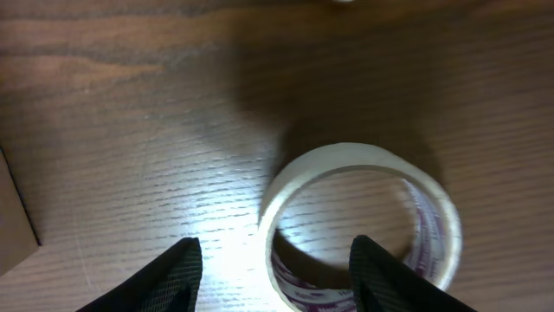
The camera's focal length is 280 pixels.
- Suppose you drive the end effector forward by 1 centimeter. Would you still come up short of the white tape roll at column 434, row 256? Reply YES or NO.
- YES.
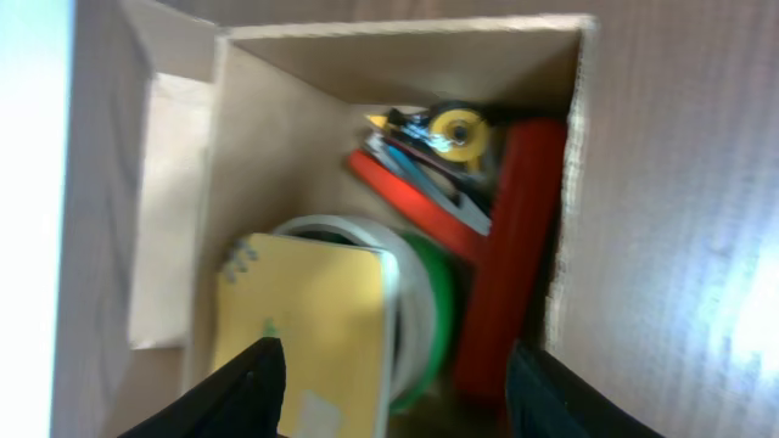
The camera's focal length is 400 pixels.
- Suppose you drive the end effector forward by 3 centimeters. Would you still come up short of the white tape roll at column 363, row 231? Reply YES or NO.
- YES.
